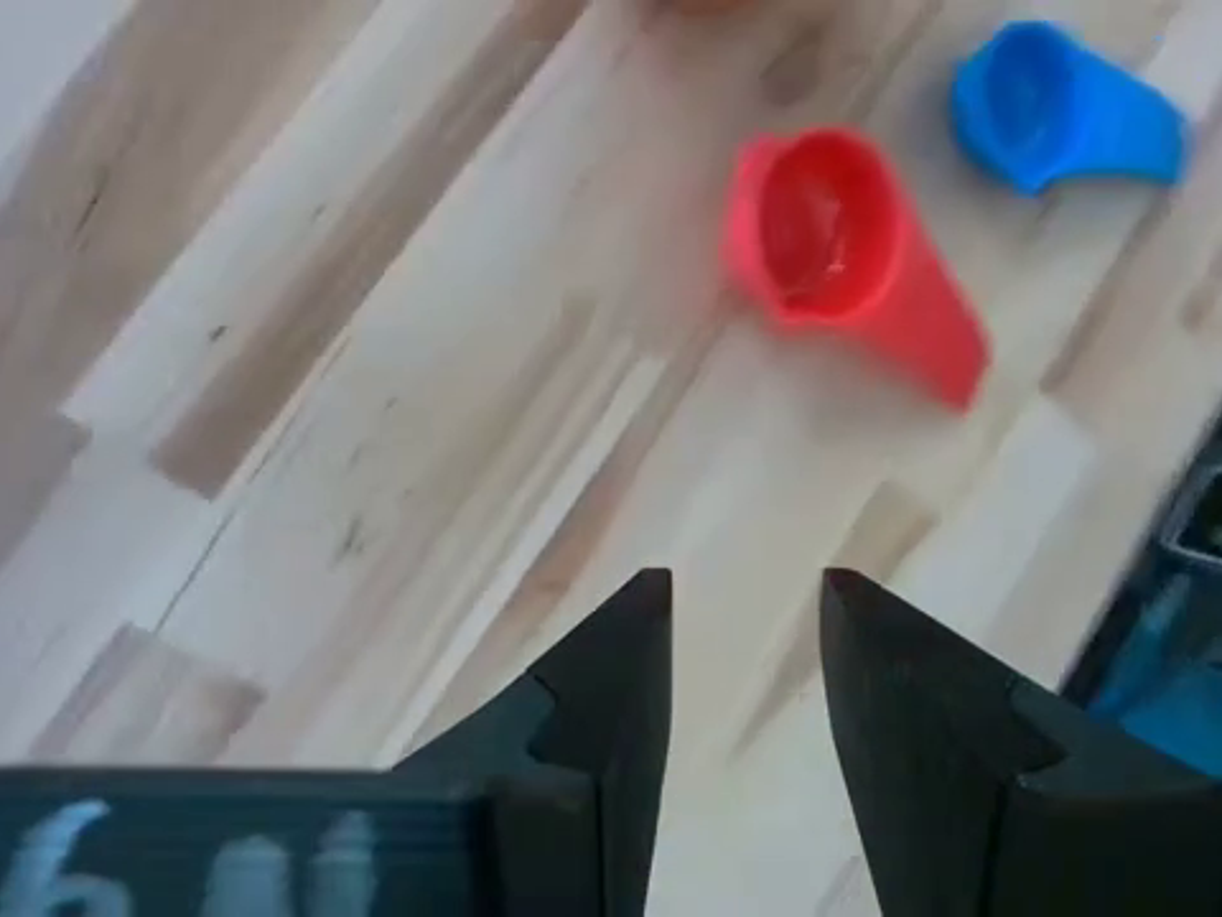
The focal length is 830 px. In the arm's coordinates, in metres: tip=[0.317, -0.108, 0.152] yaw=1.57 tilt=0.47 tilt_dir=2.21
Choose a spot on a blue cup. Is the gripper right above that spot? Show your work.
Blue cup: pixel (1060, 118)
Going straight down, the gripper lands at: (520, 491)
Offset right in the image ≈ 0.199 m
Offset up in the image ≈ 0.133 m
Image right, in the arm's axes = (cos(yaw), sin(yaw)) = (cos(1.57), sin(1.57)) = (0.001, 1.000)
Image up, in the arm's axes = (-sin(yaw), cos(yaw)) = (-1.000, 0.001)
Move = offset right × image right + offset up × image up = 0.199 × (0.001, 1.000) + 0.133 × (-1.000, 0.001) = (-0.133, 0.199) m
Goal = tip + move = (0.317, -0.108) + (-0.133, 0.199) = (0.184, 0.091) m
Distance to move = √((-0.133)² + 0.199²) = 0.239 m
Lined up (within 0.02 m)? 0.239 ≥ 0.02, so no
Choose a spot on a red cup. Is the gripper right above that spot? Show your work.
Red cup: pixel (833, 255)
Going straight down, the gripper lands at: (520, 491)
Offset right in the image ≈ 0.106 m
Offset up in the image ≈ 0.078 m
Image right, in the arm's axes = (cos(yaw), sin(yaw)) = (cos(1.57), sin(1.57)) = (0.001, 1.000)
Image up, in the arm's axes = (-sin(yaw), cos(yaw)) = (-1.000, 0.001)
Move = offset right × image right + offset up × image up = 0.106 × (0.001, 1.000) + 0.078 × (-1.000, 0.001) = (-0.078, 0.106) m
Goal = tip + move = (0.317, -0.108) + (-0.078, 0.106) = (0.239, -0.002) m
Distance to move = √((-0.078)² + 0.106²) = 0.132 m
Lined up (within 0.02 m)? 0.132 ≥ 0.02, so no
